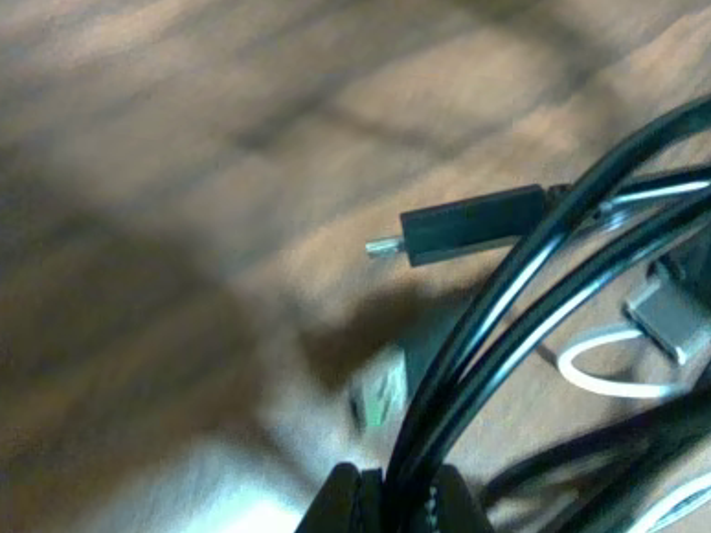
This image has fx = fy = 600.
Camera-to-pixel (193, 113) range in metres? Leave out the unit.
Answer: 0.116
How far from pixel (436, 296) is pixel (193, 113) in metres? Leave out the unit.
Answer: 0.065
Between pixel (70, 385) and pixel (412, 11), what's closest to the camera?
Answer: pixel (70, 385)
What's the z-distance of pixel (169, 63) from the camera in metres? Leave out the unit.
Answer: 0.114
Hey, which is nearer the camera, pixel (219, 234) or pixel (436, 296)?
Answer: pixel (219, 234)
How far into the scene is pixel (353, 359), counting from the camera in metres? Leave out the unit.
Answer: 0.127
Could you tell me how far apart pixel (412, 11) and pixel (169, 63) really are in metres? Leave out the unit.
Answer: 0.059
